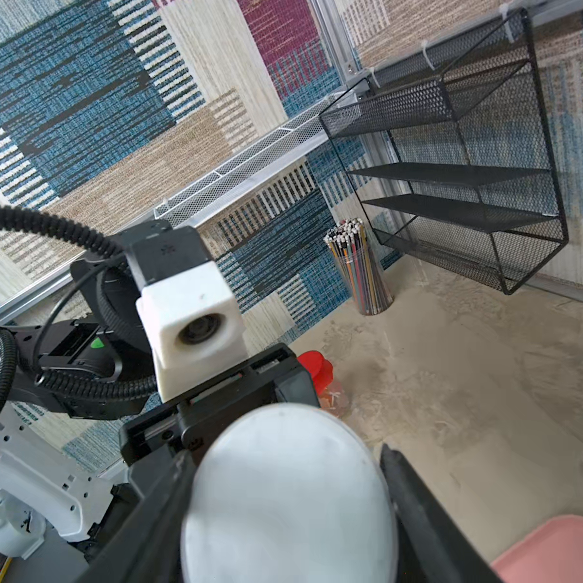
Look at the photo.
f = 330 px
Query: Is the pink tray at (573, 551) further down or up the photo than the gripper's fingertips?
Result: down
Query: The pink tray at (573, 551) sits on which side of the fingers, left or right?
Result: right
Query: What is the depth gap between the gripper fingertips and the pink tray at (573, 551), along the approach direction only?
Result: 4.4 in
